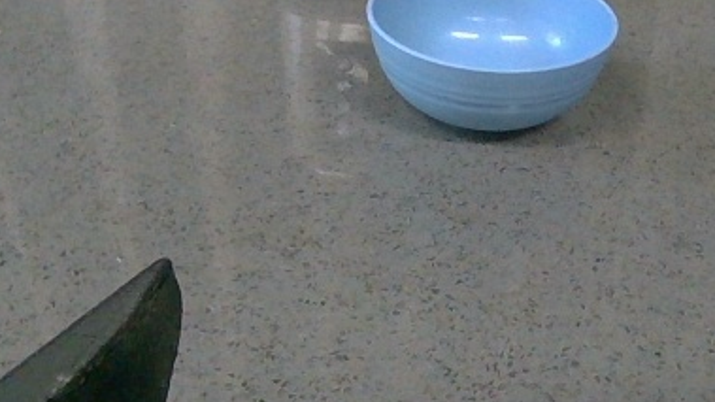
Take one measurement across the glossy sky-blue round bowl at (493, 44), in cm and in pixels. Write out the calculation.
Actual size ≈ 11.6 cm
Edges: (371, 35), (607, 61)
Size in the image = √((607 − 371)² + (61 − 35)²) = 237 px
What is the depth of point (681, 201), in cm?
35.7
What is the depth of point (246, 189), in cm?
35.3
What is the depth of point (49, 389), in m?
0.073
